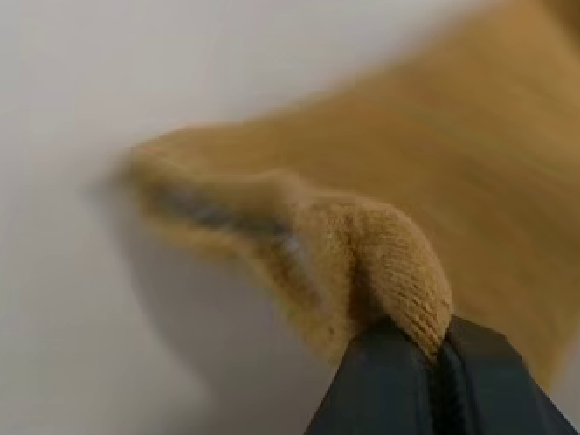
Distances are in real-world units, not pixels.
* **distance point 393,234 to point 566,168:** 0.079 m
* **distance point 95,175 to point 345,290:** 0.068 m
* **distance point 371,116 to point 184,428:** 0.080 m
